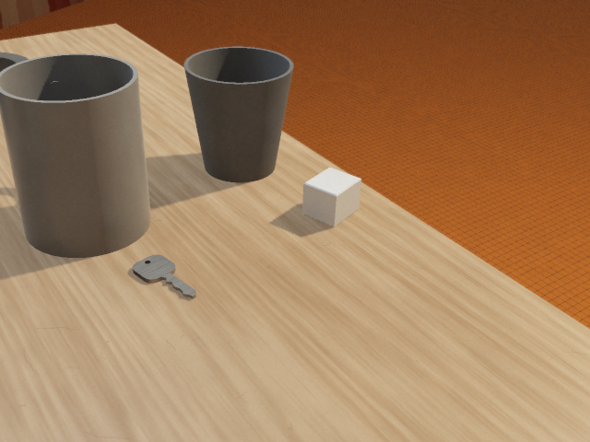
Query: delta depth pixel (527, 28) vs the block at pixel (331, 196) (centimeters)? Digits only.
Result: 377.1
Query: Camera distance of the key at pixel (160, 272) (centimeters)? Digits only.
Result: 46.4
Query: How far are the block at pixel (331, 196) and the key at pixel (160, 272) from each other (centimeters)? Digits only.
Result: 13.6
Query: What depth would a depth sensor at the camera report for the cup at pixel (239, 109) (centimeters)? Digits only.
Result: 53.3
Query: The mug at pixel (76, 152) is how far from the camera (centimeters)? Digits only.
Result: 43.9
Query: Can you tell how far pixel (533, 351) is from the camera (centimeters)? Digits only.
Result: 41.6
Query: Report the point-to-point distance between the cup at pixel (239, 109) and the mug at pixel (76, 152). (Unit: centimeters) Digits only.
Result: 14.0
